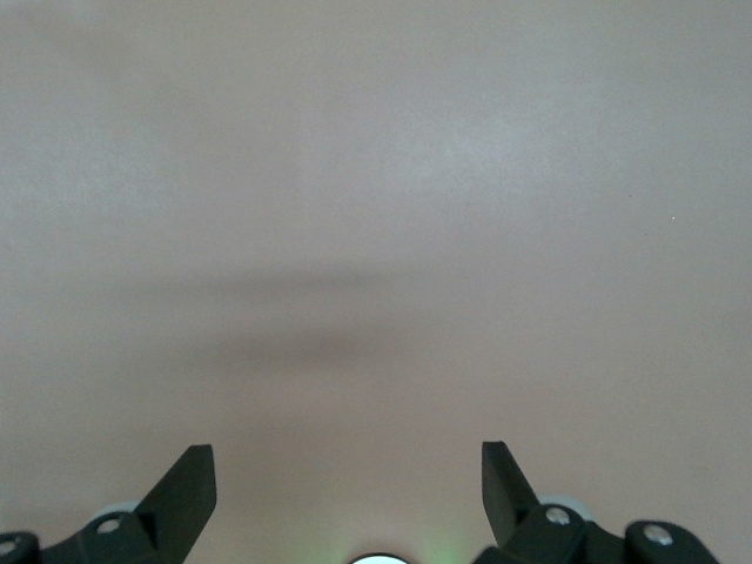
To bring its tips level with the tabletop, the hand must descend 48.2 centimeters.
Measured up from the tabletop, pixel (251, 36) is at 0.0 centimeters.
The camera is 63.1 centimeters above the tabletop.
